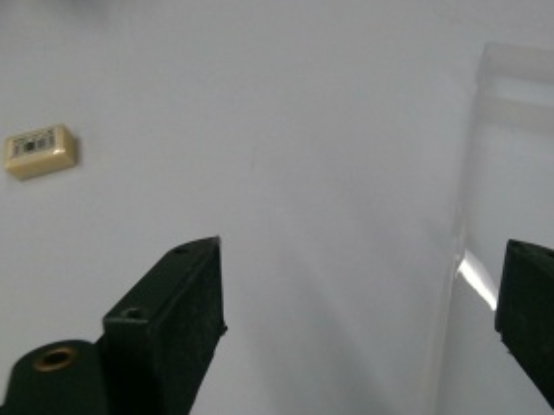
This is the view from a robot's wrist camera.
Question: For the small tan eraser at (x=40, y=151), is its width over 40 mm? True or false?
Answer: false

